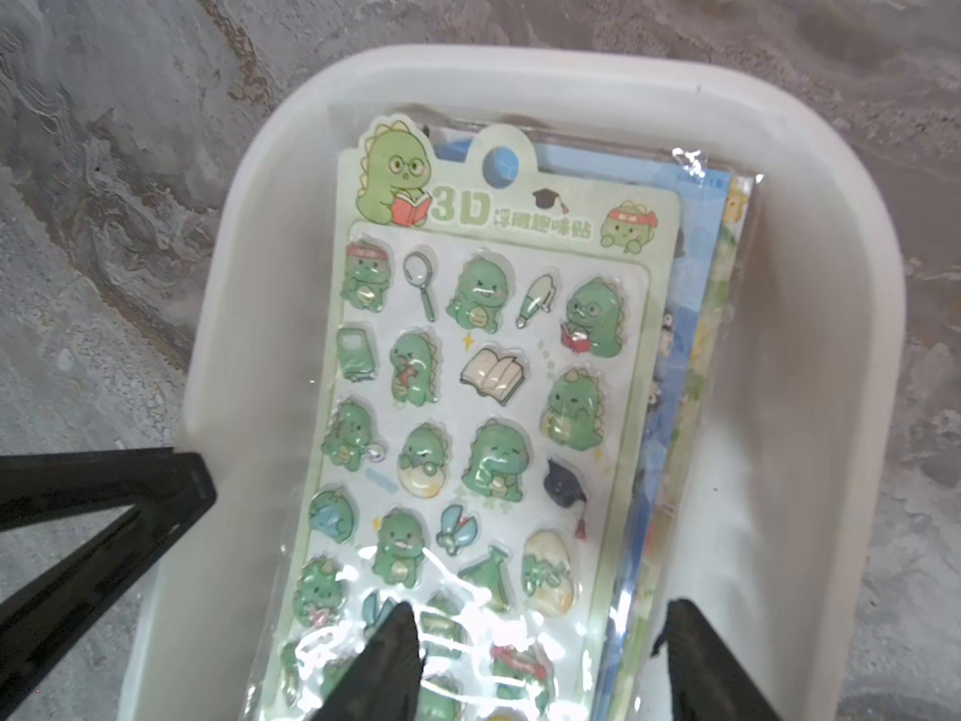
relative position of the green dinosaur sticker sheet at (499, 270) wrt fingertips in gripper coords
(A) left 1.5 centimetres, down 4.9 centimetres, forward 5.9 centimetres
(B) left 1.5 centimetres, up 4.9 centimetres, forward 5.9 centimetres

B

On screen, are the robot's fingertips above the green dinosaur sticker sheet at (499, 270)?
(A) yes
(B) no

B

